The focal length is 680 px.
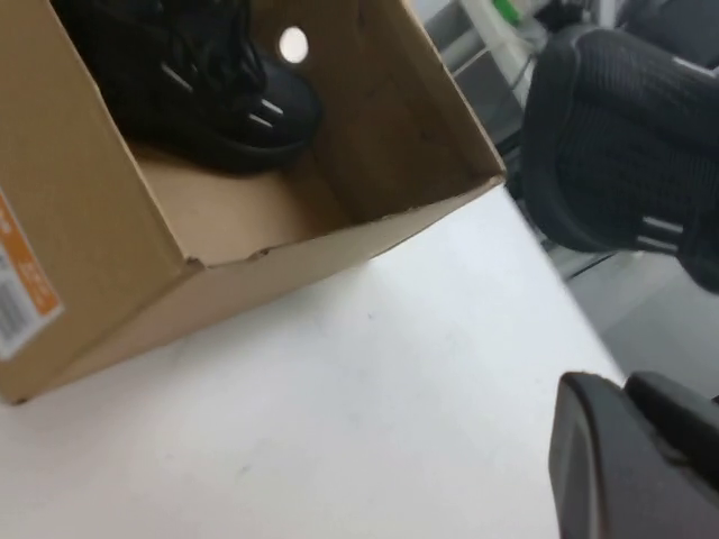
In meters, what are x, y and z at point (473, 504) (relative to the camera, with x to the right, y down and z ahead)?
(0.082, 0.154, 0.480)

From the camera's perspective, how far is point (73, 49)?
0.646 feet

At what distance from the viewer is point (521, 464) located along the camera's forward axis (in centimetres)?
55.4

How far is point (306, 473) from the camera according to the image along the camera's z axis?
37.9 cm

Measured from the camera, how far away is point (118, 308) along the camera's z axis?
0.217 m

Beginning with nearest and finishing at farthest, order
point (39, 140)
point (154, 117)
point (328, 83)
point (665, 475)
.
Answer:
point (665, 475)
point (39, 140)
point (154, 117)
point (328, 83)

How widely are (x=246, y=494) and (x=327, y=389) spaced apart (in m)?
0.098

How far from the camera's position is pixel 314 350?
43.1 cm

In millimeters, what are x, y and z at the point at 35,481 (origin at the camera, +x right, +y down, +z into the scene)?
(-127, 78, 272)

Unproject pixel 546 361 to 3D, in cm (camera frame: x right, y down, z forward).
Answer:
(19.2, 7.7, 68.7)

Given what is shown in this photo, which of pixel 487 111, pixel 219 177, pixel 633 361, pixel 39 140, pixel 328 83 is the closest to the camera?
pixel 39 140

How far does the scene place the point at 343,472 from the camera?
40.0 cm

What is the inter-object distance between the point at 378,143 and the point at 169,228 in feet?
1.076

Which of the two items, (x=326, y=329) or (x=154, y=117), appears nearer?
(x=154, y=117)

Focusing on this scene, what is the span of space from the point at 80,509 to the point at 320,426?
0.505ft

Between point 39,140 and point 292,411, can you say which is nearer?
point 39,140

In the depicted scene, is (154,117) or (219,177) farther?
(219,177)

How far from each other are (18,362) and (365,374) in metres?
0.245

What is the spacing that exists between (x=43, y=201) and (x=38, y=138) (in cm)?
2.0

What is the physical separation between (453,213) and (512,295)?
0.105 m

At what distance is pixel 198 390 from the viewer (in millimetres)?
350

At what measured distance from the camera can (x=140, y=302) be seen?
0.703 feet

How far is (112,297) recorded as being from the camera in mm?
216
